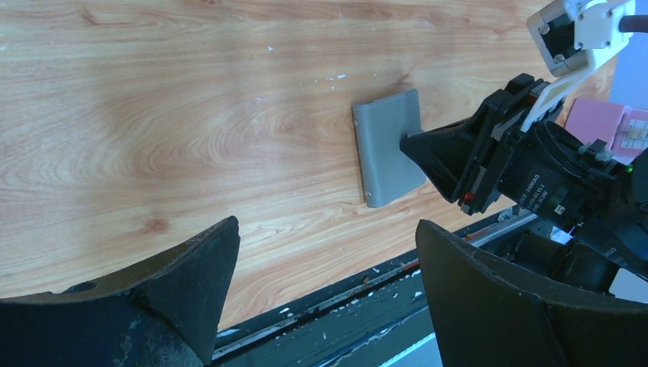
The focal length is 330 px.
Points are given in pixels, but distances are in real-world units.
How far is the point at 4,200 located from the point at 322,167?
0.223 meters

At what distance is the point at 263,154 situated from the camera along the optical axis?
0.915 ft

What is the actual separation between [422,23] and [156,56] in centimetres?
25.0

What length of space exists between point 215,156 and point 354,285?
0.715ft

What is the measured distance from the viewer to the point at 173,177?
246 mm

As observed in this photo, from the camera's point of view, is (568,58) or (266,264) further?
(266,264)

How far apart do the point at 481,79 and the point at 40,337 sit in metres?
0.445

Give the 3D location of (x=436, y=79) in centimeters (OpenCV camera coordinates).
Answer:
(11.7, -11.7, 36.1)

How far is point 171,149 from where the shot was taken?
240mm

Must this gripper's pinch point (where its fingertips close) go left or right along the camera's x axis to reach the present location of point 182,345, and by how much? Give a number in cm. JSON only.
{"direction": "left", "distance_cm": 4.0}

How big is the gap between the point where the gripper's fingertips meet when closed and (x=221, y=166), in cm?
14.5

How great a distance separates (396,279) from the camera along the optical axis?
41.5cm

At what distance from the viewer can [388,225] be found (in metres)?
0.379

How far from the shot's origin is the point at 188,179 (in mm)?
252

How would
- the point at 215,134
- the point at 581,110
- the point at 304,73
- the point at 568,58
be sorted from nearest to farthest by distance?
1. the point at 568,58
2. the point at 215,134
3. the point at 304,73
4. the point at 581,110

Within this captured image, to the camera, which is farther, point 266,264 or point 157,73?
point 266,264

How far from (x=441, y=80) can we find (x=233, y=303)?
1.031 ft

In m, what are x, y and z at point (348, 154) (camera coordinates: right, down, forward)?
(0.018, -0.031, 0.324)

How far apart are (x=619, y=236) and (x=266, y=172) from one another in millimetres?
252

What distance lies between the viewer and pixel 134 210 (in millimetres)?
238

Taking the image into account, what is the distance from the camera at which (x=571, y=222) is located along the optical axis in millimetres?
221

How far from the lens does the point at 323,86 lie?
29.2 centimetres

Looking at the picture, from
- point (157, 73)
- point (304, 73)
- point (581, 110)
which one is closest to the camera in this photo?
point (157, 73)

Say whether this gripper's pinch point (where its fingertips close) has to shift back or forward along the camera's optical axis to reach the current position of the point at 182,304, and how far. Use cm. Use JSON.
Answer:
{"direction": "back", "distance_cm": 5.8}

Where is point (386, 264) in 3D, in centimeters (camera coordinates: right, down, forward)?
(6.7, 9.3, 39.6)

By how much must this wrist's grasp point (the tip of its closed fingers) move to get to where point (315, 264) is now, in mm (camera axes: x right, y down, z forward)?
(-13, 63, 189)

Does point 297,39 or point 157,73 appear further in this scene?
point 297,39
